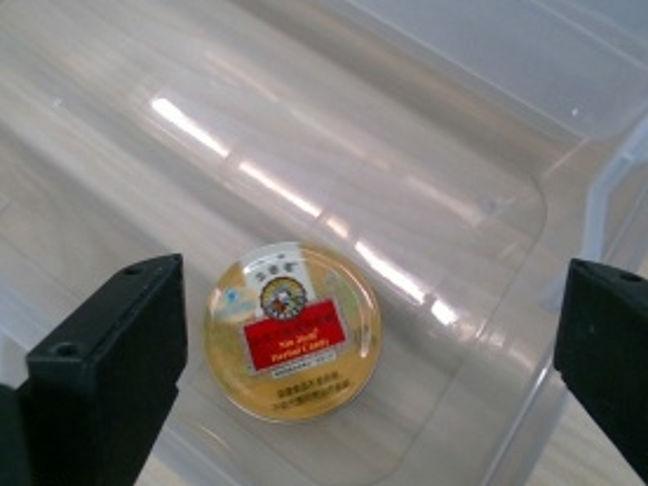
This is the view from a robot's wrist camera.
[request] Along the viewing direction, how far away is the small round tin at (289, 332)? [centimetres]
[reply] 19.7
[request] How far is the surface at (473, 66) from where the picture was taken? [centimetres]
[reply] 27.2
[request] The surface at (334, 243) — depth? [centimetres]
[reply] 23.9
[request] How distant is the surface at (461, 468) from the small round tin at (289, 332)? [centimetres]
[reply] 9.1
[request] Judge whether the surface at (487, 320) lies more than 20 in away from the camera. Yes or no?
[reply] no
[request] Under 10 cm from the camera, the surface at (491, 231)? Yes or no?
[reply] no
